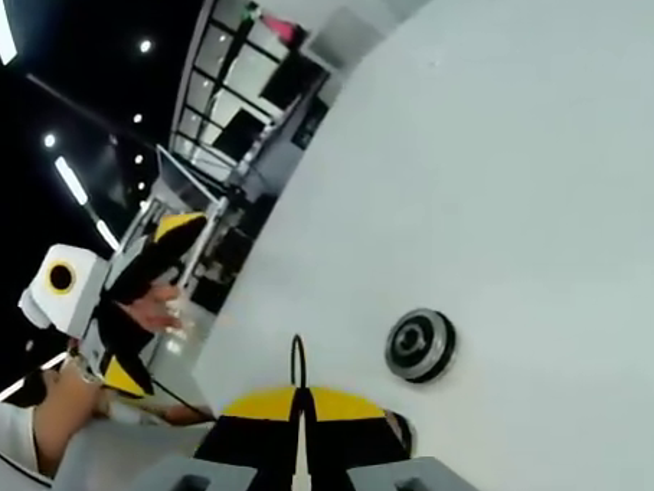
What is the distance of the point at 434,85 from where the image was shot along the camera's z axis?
0.365m

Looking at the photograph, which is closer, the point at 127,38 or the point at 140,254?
the point at 140,254

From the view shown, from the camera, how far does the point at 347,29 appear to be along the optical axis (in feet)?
4.740

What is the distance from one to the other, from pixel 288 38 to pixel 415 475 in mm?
2648

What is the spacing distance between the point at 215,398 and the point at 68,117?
3116 millimetres

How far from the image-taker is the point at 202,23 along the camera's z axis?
8.544 ft

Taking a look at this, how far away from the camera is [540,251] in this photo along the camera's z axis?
140 mm

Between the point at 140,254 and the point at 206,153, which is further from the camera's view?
the point at 206,153

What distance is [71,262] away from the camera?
0.651ft

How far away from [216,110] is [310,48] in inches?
124.32

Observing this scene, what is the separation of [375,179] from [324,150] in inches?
12.84

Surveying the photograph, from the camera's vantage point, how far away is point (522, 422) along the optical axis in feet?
0.327

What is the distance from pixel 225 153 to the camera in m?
2.755

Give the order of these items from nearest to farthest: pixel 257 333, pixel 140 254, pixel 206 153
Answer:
pixel 140 254
pixel 257 333
pixel 206 153

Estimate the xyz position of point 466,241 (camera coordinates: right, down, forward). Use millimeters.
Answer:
(96, -2, 195)

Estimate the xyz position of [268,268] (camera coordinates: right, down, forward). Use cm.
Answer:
(-10.1, 4.0, 51.9)

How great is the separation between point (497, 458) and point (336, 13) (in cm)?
189.4

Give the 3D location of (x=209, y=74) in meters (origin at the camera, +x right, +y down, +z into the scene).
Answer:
(-1.595, -2.393, 3.518)

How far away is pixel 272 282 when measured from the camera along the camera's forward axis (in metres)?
0.464

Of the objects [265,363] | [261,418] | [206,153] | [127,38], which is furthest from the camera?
[206,153]

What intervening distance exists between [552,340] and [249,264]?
606 mm

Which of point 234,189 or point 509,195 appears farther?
point 234,189

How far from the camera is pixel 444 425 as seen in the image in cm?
13.2
